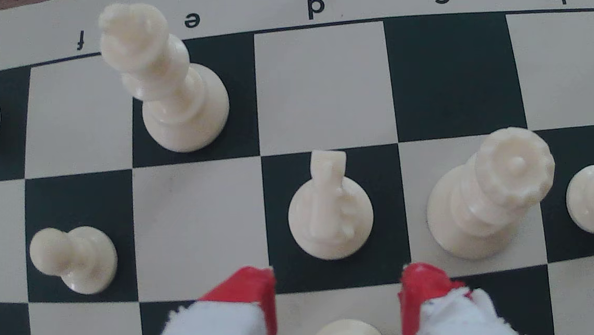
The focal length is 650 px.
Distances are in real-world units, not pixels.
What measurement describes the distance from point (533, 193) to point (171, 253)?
0.098 m

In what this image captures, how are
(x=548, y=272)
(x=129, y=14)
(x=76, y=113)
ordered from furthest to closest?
1. (x=76, y=113)
2. (x=548, y=272)
3. (x=129, y=14)

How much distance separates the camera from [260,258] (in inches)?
6.69

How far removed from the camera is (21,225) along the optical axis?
17.8cm

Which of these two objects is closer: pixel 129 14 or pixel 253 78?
pixel 129 14

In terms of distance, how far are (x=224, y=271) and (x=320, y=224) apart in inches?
1.41

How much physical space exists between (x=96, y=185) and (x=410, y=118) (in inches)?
3.59

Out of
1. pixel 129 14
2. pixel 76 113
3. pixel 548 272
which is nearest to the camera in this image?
pixel 129 14

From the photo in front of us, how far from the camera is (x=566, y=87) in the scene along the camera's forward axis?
17.3 cm

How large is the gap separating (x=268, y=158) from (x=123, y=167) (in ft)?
0.139

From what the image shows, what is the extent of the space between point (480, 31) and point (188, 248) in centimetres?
10.3

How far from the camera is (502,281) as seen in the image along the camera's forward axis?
16.3 cm

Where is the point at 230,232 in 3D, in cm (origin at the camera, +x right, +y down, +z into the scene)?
(-1.8, 1.7, 17.2)

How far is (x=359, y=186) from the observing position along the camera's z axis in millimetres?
172

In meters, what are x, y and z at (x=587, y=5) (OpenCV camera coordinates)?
(0.090, -0.051, 0.178)

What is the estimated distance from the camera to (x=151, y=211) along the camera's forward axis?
175 mm

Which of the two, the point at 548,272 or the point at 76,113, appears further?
the point at 76,113

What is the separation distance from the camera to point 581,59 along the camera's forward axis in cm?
17.5

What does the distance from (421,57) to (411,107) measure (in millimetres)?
15

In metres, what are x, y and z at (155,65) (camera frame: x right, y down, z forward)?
(-0.031, -0.022, 0.138)

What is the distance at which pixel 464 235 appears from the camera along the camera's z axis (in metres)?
0.156

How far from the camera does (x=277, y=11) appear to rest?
185mm
